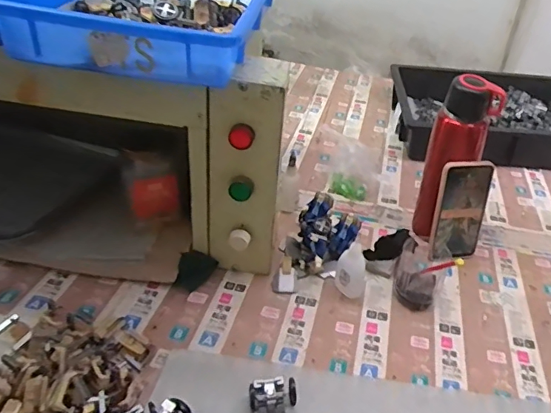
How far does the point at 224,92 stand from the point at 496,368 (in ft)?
1.496

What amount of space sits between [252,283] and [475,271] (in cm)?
32.5

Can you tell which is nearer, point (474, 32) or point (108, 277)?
point (108, 277)

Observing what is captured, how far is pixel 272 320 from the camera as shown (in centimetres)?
63.7

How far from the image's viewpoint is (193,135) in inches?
23.16

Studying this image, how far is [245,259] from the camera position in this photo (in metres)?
0.666

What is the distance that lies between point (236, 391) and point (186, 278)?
0.575 ft

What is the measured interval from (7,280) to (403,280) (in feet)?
1.634

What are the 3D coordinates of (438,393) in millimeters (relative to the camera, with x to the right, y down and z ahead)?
(185, 210, 557)

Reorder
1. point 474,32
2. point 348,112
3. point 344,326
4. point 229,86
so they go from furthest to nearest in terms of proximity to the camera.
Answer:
point 474,32 > point 348,112 > point 344,326 > point 229,86

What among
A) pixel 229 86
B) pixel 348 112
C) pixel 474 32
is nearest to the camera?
pixel 229 86

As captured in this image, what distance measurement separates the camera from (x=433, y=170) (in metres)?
0.692

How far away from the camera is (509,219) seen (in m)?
0.794

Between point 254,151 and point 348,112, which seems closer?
point 254,151

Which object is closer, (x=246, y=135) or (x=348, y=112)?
(x=246, y=135)

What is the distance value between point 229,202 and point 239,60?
18.6 cm

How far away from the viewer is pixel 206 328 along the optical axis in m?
0.624

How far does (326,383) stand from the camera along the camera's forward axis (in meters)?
0.568

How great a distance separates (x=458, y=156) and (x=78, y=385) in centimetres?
52.0

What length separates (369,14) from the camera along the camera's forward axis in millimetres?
1999

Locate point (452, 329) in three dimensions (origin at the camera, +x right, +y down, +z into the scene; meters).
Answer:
(0.229, 0.159, 0.624)

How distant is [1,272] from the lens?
68.4 cm

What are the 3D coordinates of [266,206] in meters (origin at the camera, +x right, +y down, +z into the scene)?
(-0.008, -0.002, 0.626)
